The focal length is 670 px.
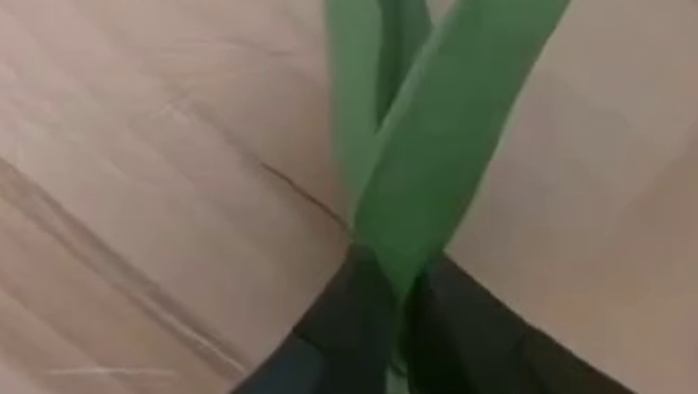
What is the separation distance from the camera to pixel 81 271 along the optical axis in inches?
3.58

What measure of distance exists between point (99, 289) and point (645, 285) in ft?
0.264

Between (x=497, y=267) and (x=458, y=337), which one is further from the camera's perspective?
(x=497, y=267)

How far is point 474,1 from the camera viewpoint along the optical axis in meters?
0.098

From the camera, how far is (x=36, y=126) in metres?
0.089

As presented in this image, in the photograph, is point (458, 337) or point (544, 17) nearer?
point (458, 337)

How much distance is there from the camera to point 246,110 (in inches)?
3.66

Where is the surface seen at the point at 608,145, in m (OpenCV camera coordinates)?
(0.039, -0.008, 0.102)

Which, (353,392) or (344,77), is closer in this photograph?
(353,392)

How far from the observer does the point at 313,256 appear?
0.096 metres

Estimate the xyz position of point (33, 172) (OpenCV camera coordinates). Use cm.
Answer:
(-4.3, -0.3, 8.9)

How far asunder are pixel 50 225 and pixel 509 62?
0.069 m

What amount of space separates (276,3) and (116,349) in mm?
53

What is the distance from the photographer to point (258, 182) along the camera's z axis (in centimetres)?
9.4

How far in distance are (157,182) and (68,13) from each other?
26 millimetres

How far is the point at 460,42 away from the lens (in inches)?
3.86

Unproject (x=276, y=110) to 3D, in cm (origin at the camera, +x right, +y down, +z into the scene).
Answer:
(-1.0, -1.2, 9.4)

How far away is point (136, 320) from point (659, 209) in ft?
0.260

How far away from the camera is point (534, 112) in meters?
0.100

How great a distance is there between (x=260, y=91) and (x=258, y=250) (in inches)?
0.88

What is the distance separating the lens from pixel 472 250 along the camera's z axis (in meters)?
0.100
